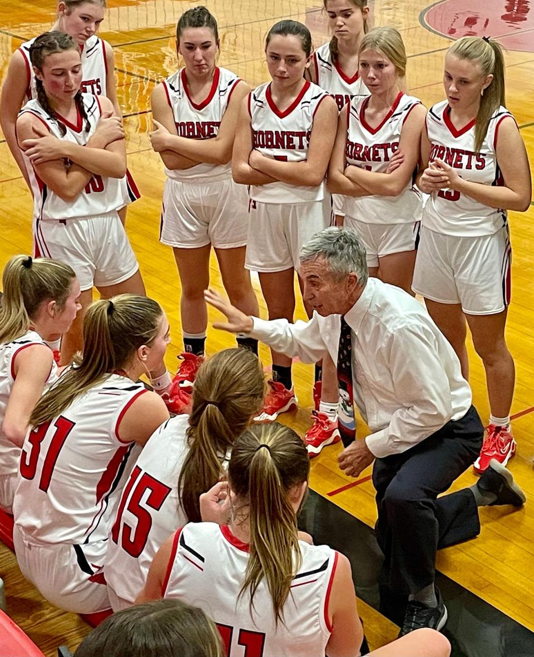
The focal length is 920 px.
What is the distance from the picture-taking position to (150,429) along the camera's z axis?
10.2 ft

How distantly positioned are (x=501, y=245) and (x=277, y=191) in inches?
43.2

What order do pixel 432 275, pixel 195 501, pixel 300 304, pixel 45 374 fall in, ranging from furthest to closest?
1. pixel 300 304
2. pixel 432 275
3. pixel 45 374
4. pixel 195 501

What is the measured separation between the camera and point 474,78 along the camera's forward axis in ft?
12.8

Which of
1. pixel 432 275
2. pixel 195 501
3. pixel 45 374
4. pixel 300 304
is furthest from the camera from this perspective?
pixel 300 304

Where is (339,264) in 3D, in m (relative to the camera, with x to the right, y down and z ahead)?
(0.25, -0.22, 3.26)

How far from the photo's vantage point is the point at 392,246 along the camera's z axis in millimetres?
4438

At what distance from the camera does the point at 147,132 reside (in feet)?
30.5

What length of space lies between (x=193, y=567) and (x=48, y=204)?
2572 millimetres

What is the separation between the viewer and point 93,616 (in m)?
3.33

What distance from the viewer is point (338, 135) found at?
4.46 metres

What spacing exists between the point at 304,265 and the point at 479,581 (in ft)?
4.79

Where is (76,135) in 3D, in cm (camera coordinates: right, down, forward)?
(-91, -93, 442)

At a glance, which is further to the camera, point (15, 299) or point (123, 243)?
point (123, 243)

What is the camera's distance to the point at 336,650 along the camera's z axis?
2512 millimetres

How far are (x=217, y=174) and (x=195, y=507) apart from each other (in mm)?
2374

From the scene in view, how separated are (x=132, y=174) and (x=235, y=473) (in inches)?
239

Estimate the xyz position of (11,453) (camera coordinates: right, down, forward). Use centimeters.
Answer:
(-99, 49, 359)

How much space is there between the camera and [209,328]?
579 cm

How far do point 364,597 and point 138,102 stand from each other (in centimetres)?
764

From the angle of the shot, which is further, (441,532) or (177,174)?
(177,174)

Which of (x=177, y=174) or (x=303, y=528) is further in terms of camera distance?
(x=177, y=174)

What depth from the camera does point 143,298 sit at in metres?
3.28
